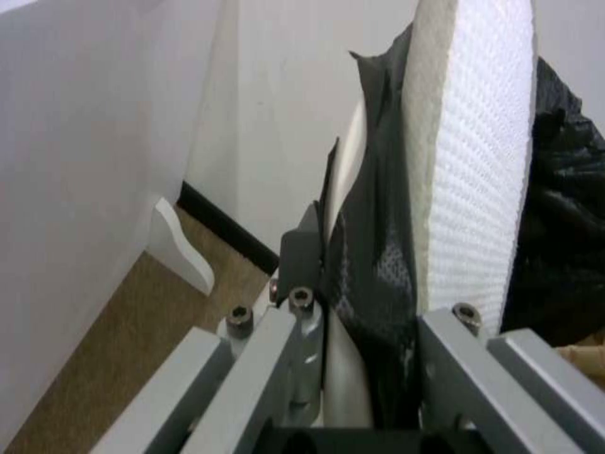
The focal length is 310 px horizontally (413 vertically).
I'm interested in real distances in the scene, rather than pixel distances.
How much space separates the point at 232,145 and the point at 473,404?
0.52 meters

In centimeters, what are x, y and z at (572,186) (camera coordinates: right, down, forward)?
(15.2, -1.6, 17.0)

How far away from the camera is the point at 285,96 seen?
1.539 feet

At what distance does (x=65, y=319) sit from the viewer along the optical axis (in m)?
0.38

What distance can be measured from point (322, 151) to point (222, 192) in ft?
0.73

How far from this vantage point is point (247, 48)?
451 mm

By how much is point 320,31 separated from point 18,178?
0.34 meters

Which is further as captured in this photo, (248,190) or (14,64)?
(248,190)

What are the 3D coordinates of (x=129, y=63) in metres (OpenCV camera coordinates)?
(-0.154, -0.109, 0.274)

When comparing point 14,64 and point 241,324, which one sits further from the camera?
point 14,64

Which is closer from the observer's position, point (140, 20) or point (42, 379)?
point (140, 20)

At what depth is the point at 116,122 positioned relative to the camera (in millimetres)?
294

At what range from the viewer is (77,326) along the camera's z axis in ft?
1.38

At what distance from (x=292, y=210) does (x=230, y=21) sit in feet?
0.84

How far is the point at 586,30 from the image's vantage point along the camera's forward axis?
32.8cm

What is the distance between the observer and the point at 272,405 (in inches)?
2.96

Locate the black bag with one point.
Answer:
(372, 265)

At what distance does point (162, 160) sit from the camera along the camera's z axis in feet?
1.50
